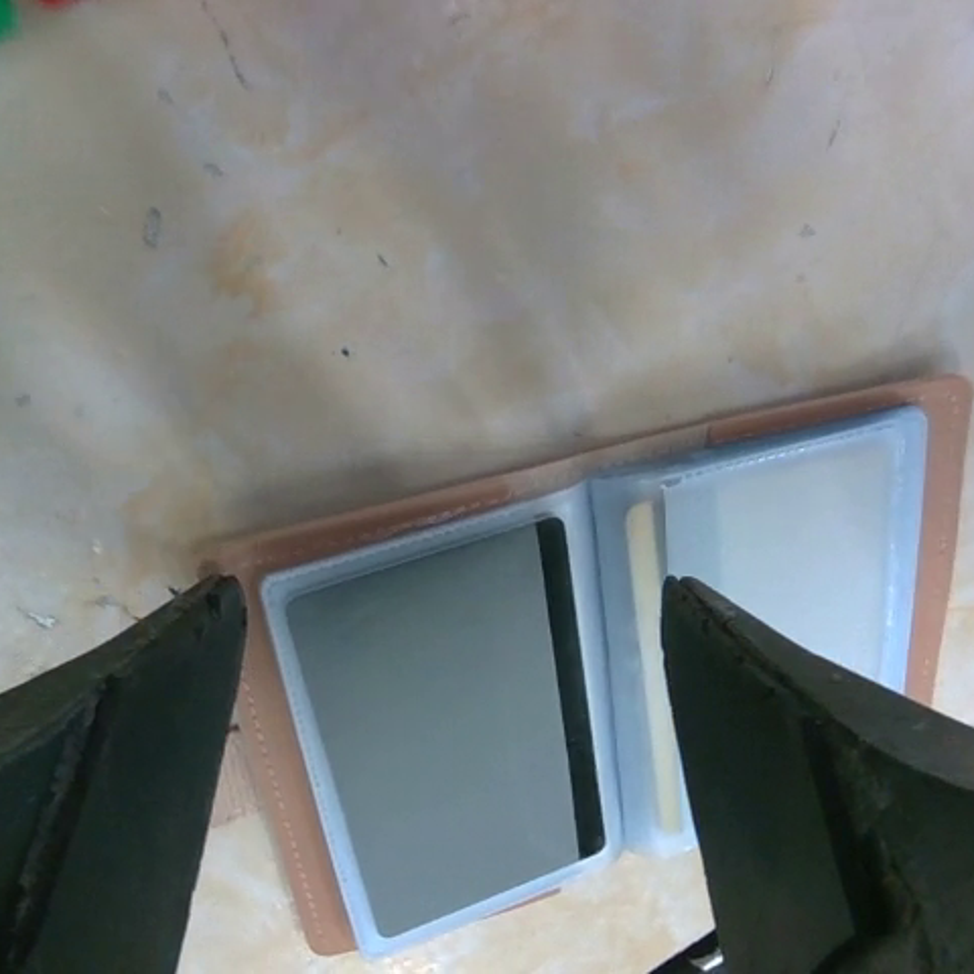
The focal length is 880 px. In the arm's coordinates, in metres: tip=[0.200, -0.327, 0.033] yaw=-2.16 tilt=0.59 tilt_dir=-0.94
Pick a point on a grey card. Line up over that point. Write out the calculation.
Grey card: pixel (429, 731)
Where the gripper would land: (433, 567)
Offset right in the image: about -0.001 m
Offset up in the image: about -0.034 m
Image right, in the arm's axes = (cos(yaw), sin(yaw)) = (cos(-2.16), sin(-2.16)) = (-0.556, -0.831)
Image up, in the arm's axes = (-sin(yaw), cos(yaw)) = (0.831, -0.556)
Move = offset right * image right + offset up * image up = -0.001 * (-0.556, -0.831) + (-0.034) * (0.831, -0.556) = (-0.028, 0.020) m
Target = tip + move = (0.200, -0.327) + (-0.028, 0.020) = (0.172, -0.307) m
Length of the move = sqrt((-0.028)^2 + 0.020^2) = 0.034 m
Lined up before moving (within 0.02 m)? 0.034 >= 0.02, so no
